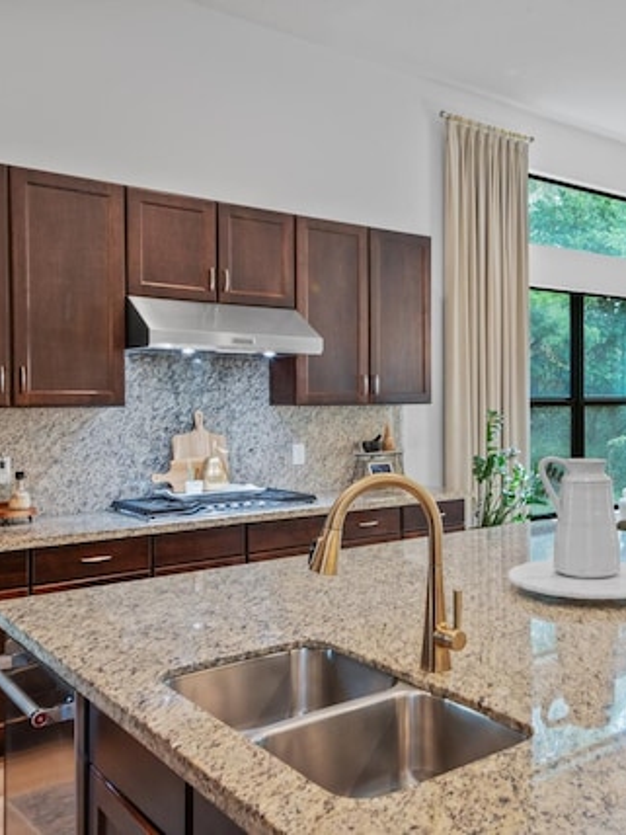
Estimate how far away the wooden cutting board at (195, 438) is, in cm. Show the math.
Opposite edges: (171, 440), (226, 440)
Actual size ~ 27.4 cm
Apparent size = 226 - 171 = 55 px
Focal length ~ 820 px
Depth = focal length * actual size / apparent size = 820 * 27.4 / 55 = 408.5 cm
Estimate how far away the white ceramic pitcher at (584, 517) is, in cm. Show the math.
Opposite edges: (573, 457), (587, 579)
Actual size ~ 27.4 cm
Apparent size = sqrt((587 - 573)**2 + (579 - 457)**2) = 123 px
Depth = focal length * actual size / apparent size = 820 * 27.4 / 123 = 182.7 cm
